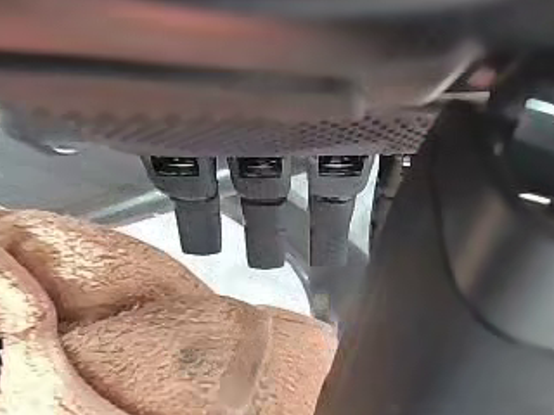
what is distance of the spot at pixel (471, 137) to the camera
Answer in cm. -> 6.5 cm, roughly.
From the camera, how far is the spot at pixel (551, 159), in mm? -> The spot at pixel (551, 159) sits about 61 mm away.
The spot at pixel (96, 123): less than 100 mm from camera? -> Yes.
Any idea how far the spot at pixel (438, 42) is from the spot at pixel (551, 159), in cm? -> Best guess: 1.9 cm.
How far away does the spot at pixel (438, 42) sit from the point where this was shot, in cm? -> I'd estimate 5.7 cm.
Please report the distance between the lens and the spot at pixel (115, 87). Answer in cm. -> Somewhere near 6.4 cm.
